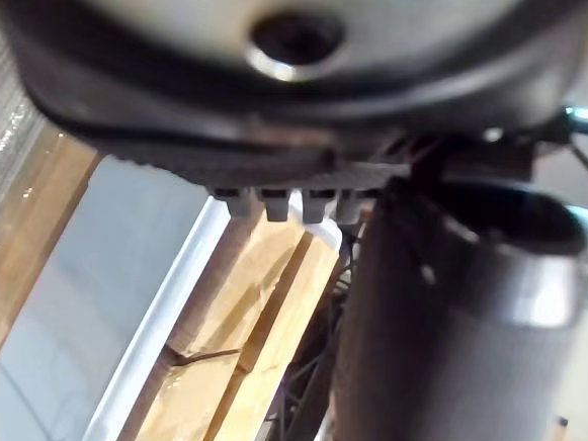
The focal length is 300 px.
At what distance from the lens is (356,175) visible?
0.07m

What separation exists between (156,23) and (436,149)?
4.5cm

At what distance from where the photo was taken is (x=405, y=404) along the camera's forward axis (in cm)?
5.0

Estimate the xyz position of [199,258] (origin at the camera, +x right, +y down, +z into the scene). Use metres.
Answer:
(-0.101, 0.041, 0.323)

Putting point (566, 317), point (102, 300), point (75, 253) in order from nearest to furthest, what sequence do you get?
point (566, 317), point (102, 300), point (75, 253)

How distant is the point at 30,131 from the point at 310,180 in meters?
0.77

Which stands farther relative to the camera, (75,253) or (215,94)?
(75,253)

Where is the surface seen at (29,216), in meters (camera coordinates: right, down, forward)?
(-0.476, -0.006, 0.553)

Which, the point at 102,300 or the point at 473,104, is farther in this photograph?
the point at 102,300

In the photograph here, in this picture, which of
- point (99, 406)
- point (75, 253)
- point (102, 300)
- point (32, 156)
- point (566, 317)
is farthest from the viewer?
point (32, 156)

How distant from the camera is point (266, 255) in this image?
403mm

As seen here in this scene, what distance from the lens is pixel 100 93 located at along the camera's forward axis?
4.5 centimetres

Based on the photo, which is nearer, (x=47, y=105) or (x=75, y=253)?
(x=47, y=105)

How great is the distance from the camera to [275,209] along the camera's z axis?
0.13 meters

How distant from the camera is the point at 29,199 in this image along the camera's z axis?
56.2cm

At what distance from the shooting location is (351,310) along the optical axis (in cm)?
6.3

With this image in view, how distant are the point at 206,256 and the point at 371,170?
0.957ft

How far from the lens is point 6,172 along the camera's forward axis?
2.026 feet

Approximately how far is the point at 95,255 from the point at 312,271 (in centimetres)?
32.5

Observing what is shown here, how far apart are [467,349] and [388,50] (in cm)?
4.4

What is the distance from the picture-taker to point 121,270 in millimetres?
385

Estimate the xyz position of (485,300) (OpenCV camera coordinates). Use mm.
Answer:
(27, 11, 42)
